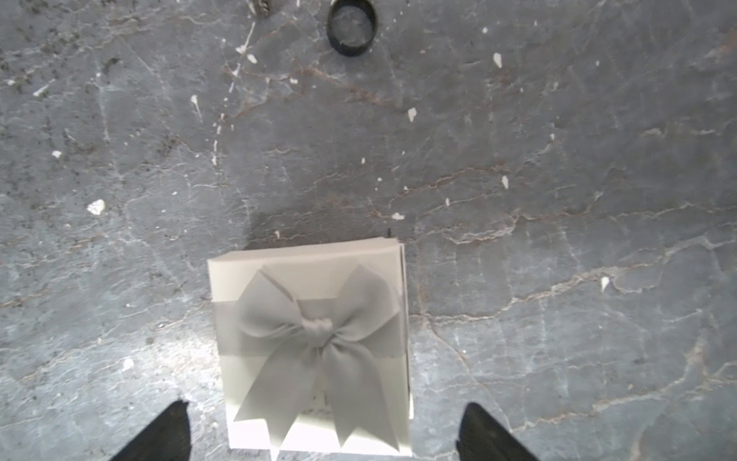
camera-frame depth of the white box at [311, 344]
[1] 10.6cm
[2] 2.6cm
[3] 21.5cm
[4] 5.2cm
1
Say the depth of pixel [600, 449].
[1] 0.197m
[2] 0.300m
1
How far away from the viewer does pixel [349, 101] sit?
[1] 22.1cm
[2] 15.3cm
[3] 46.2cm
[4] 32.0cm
2
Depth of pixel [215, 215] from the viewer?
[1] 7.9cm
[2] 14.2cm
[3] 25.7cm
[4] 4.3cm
2
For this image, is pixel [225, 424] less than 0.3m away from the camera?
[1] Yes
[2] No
1
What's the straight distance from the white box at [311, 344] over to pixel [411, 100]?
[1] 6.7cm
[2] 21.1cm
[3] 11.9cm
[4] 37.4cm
3
